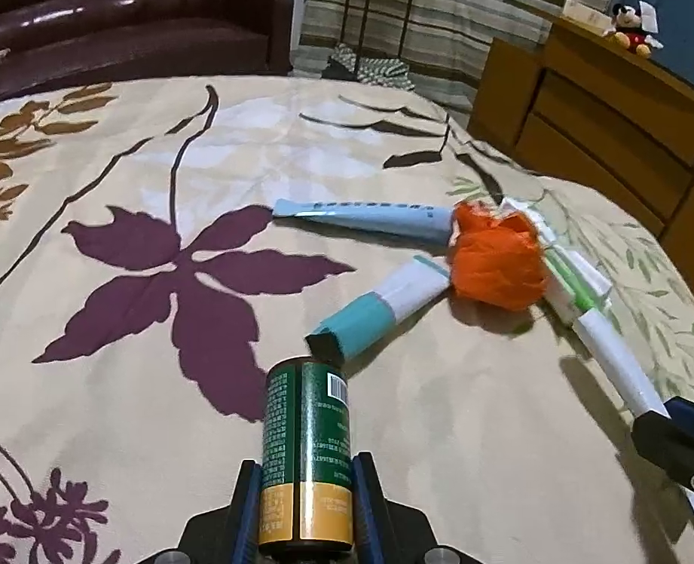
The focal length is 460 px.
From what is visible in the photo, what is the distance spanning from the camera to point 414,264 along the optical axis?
0.204m

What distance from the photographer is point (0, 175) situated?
22.7cm

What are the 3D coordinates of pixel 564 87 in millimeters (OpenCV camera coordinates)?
(758, -703, 1388)

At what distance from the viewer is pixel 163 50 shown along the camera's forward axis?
4.541 ft

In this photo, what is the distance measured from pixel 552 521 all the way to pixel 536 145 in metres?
1.697

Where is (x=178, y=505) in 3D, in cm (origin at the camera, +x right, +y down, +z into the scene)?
(-4.8, 6.2, 11.3)

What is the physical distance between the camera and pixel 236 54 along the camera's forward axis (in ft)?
5.197

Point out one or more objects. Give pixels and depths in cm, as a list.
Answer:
- green bottle (307, 457): 10.3 cm

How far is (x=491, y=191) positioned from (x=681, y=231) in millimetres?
1181

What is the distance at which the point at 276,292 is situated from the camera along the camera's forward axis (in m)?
0.183

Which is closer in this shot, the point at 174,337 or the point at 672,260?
the point at 174,337

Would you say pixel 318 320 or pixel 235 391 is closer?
pixel 235 391

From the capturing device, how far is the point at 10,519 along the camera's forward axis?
95mm

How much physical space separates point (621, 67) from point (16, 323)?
1.547 meters

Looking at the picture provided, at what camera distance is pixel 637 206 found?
3.988 feet

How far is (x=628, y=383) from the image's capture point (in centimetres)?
15.4

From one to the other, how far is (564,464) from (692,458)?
51 mm

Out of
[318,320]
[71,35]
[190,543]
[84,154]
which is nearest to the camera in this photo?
[190,543]
